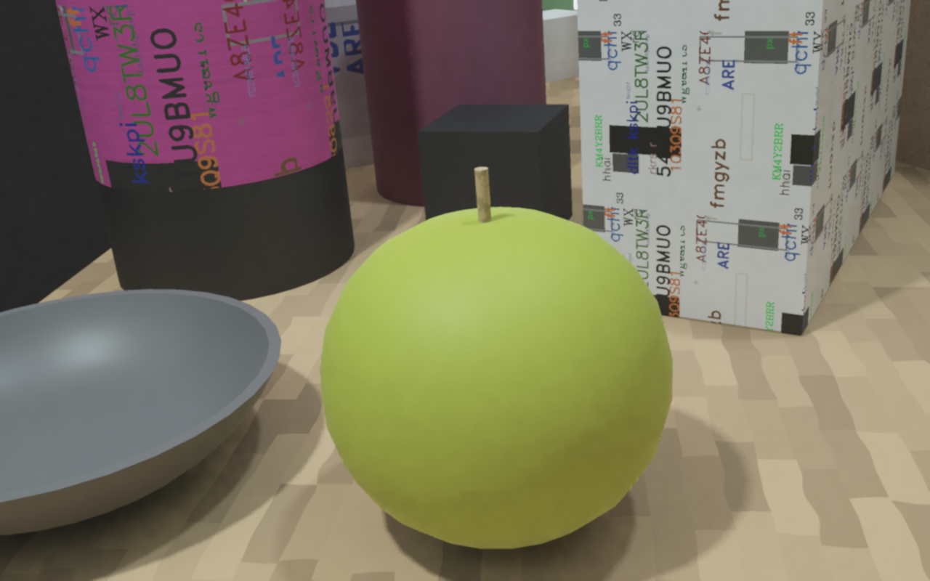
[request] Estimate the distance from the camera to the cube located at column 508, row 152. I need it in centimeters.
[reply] 33.9 cm
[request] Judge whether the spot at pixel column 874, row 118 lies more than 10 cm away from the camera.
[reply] yes
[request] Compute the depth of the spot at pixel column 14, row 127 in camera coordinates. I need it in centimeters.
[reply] 71.8 cm
